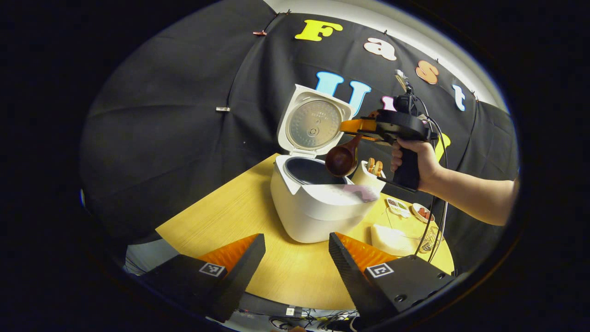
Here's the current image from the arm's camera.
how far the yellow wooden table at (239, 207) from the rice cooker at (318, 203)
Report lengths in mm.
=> Somewhere around 261mm.
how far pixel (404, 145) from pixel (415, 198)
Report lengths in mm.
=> Somewhere around 940mm.
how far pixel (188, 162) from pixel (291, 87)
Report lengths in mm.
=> Somewhere around 764mm.
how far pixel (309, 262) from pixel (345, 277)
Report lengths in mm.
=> Somewhere around 260mm.
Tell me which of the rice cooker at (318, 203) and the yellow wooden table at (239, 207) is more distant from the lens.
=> The yellow wooden table lies farther out.
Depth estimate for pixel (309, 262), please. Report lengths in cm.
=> It's about 28.9cm away.
